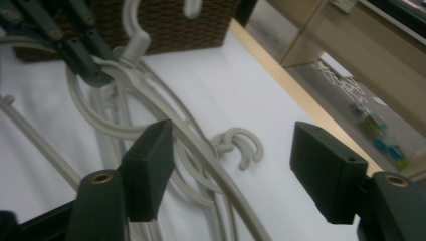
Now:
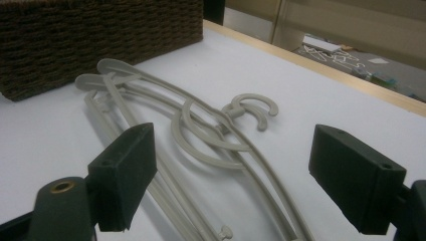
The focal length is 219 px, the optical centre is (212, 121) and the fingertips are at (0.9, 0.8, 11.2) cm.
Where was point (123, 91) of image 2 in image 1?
[134, 90]
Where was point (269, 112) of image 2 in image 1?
[254, 156]
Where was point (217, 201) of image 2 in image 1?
[181, 227]
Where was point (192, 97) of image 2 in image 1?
[191, 118]
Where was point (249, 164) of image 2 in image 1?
[219, 205]
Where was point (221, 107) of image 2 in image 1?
[213, 136]
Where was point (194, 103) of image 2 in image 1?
[191, 125]
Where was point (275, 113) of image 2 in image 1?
[259, 159]
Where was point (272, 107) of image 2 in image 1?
[259, 151]
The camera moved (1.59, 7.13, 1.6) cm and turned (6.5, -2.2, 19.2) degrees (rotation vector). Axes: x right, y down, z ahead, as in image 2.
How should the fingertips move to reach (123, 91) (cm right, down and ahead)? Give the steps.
Match in image 1: (134, 90)
Lens distortion: small
Without the rotation = (134, 90) rotated by (-6.5, 2.2, -19.2) degrees = (142, 140)
Shift in y = 140 − 91 = 49 px
Pixels from centre = 140 − 121 = 19 px
Depth = (focal length × move down − pixels from centre × move ahead) ÷ shift = (219 × 7.13 − 19 × 1.6) ÷ 49 = (1561.47 − 30.4) ÷ 49 = 1531.07 ÷ 49 = 31.2 cm
Right of the camera = (x − centre x) × depth ÷ focal length = (123 − 212) × 31.2 ÷ 219 = -12.7 cm
Down from the camera = (y − centre y) × depth ÷ focal length = (91 − 121) × 31.2 ÷ 219 = -4.3 cm
From the fingertips = (right, down, depth) − fingertips = (-12.7, -4.3, 31.2) − (0.9, 0.8, 11.2) = (-13.6, -5.1, 20.0) cm
Between the fingers? no
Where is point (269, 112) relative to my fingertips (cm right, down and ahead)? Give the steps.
Match in image 1: (254, 156)
Lens distortion: small
Without the rotation = (254, 156) rotated by (-6.5, 2.2, -19.2) degrees = (277, 164)
Shift in y = 164 − 112 = 52 px
Pixels from centre = 164 − 121 = 43 px
Depth = (focal length × move down − pixels from centre × move ahead) ÷ shift = (219 × 7.13 − 43 × 1.6) ÷ 52 = (1561.47 − 68.8) ÷ 52 = 1492.67 ÷ 52 = 28.7 cm
Right of the camera ≈ 7.6 cm
Down from the camera ≈ -1.1 cm
From the fingertips = (right, down, depth) − fingertips = (7.6, -1.1, 28.7) − (0.9, 0.8, 11.2) = (6.7, -1.9, 17.5) cm
Between the fingers? no
